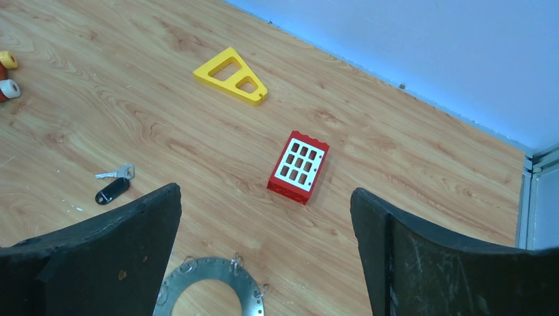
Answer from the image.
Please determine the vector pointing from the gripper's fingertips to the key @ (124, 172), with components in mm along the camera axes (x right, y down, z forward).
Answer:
(-215, 6, 261)
